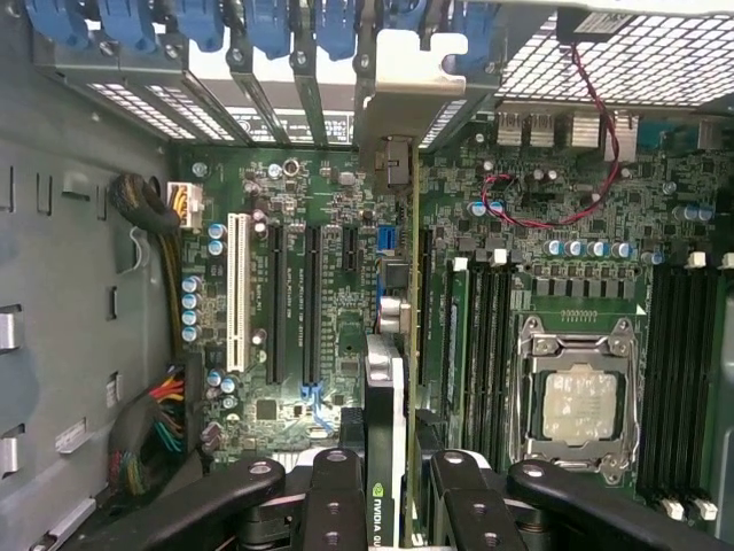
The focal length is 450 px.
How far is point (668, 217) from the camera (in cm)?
26.4
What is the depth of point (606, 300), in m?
0.265
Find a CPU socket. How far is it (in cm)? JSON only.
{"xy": [575, 418], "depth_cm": 26.3}
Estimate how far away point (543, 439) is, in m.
0.265
